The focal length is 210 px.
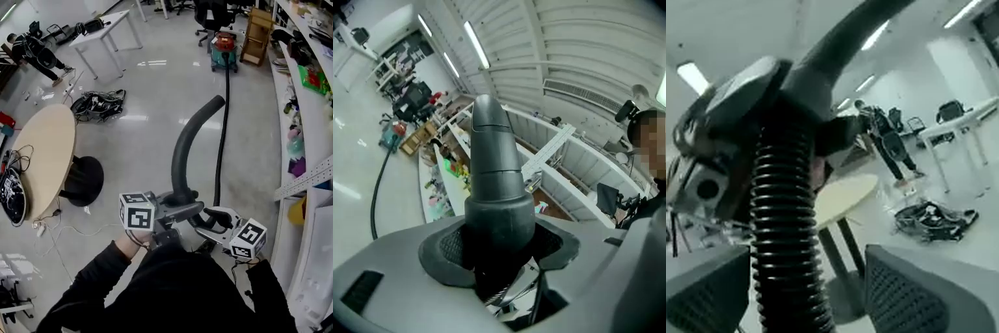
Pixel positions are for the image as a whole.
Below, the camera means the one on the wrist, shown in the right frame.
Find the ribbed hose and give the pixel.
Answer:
(786, 252)

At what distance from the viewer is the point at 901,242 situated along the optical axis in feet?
6.331

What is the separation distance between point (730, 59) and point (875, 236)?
10.203 ft

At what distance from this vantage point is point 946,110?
6.998ft

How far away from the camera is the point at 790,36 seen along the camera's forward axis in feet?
9.827

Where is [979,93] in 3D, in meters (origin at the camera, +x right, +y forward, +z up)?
(3.785, 4.860, 1.741)

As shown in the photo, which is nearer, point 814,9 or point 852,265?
point 852,265

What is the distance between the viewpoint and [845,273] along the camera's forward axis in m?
1.237

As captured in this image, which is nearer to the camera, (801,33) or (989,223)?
(989,223)

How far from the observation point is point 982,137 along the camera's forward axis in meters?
3.652

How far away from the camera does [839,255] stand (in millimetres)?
1235

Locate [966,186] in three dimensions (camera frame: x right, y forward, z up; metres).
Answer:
(1.525, 2.319, -0.249)

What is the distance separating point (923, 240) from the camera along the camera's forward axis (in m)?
1.782

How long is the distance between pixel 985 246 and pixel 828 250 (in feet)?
3.531

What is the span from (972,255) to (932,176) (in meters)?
2.001

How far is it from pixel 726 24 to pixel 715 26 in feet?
0.487

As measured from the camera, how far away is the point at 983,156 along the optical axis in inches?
101.39
